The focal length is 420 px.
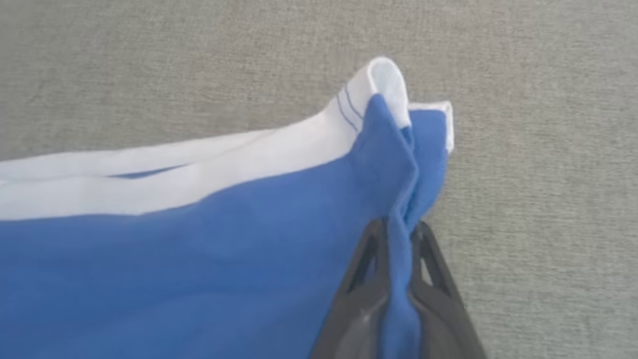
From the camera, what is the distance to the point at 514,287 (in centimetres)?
15.0

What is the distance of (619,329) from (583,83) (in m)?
0.113

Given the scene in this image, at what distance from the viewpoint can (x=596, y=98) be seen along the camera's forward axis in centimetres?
18.0

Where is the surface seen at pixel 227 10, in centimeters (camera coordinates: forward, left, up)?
(22.6, 4.6, 8.7)

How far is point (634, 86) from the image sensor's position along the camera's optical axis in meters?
0.181

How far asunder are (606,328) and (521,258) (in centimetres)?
4.0

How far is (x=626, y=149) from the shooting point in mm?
168

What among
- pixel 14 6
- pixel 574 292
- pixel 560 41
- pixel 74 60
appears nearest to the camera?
pixel 574 292

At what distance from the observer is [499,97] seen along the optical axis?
0.185 m

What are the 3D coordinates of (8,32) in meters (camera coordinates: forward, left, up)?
(0.233, 0.156, 0.074)

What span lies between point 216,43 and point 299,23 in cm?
4.2

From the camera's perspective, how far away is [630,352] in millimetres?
136

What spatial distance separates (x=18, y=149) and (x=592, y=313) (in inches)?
9.78

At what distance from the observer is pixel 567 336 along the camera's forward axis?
0.141m

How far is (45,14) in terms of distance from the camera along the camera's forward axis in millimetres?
237

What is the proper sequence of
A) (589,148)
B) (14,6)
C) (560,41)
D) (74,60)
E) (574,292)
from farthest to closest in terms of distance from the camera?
1. (14,6)
2. (74,60)
3. (560,41)
4. (589,148)
5. (574,292)

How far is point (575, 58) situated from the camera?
0.191 metres

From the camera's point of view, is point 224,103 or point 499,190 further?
point 224,103

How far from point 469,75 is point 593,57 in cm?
6.5

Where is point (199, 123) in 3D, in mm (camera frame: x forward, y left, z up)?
(195, 52, 24)

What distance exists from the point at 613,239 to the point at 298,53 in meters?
0.164

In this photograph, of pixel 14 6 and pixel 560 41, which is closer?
pixel 560 41
